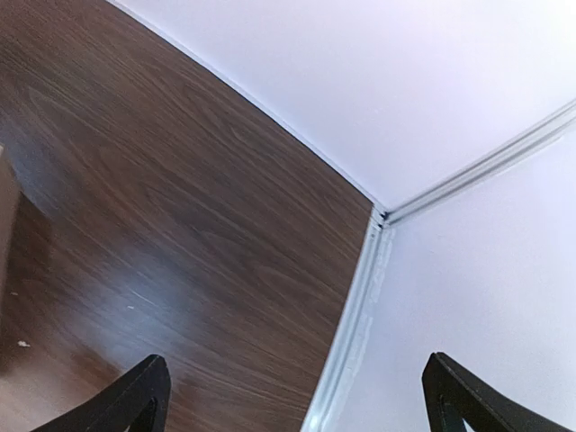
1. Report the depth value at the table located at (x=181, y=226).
0.377 m.
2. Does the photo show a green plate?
No.
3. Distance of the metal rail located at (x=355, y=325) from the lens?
0.451 m.
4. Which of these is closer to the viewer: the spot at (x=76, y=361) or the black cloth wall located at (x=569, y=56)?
Not in this picture.
